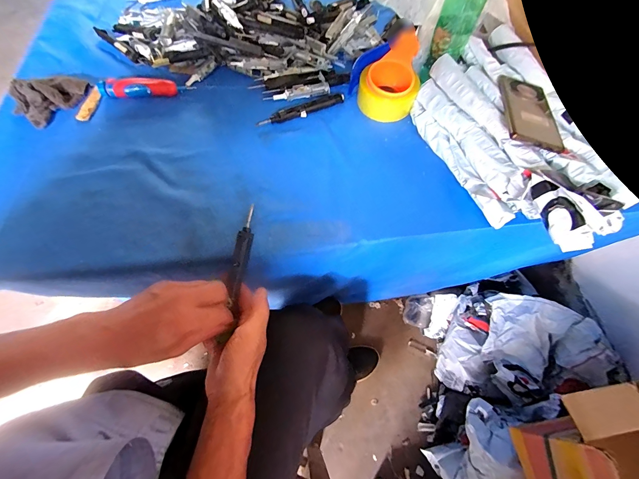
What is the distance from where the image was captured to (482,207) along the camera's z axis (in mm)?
442

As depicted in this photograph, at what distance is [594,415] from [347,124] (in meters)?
0.613

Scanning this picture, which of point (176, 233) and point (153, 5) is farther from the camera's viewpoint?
point (153, 5)

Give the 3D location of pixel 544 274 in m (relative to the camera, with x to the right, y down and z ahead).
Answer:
(0.678, 0.107, 0.899)

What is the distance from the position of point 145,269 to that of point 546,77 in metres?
0.687

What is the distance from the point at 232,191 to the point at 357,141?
0.751 feet

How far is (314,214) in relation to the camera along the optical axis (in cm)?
44.2

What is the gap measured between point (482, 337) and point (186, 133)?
0.891 m

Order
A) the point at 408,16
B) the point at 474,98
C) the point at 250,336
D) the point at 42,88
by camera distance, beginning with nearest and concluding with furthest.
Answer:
the point at 250,336 → the point at 474,98 → the point at 42,88 → the point at 408,16

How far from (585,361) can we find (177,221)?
0.908 m

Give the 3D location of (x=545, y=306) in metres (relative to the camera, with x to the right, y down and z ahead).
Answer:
(0.551, 0.163, 0.727)

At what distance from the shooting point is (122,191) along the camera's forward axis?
450mm

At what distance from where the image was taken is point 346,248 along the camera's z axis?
16.86 inches

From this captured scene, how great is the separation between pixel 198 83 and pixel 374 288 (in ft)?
2.030

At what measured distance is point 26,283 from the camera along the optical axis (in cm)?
38.7

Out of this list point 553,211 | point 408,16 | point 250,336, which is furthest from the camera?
point 408,16

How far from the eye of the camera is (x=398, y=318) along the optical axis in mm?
997

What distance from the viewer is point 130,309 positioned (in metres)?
0.308

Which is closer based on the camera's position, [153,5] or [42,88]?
[42,88]

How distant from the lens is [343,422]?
870 millimetres

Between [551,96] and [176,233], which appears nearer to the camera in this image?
[176,233]

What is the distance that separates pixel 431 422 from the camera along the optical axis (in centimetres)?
84.3

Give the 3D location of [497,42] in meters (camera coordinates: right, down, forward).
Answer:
(0.327, -0.363, 0.548)
